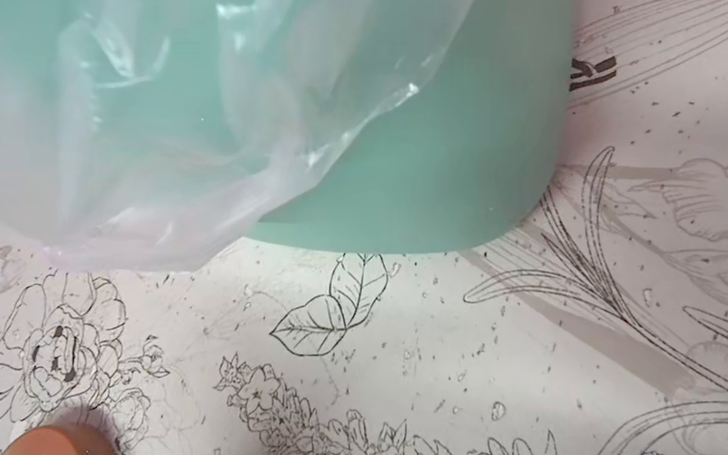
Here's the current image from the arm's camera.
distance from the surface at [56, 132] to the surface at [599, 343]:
20 cm.
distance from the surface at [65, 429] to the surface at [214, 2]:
30 cm.
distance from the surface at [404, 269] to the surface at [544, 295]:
6 cm.
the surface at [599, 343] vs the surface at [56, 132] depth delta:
14 cm.
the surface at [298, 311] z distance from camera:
30 cm.
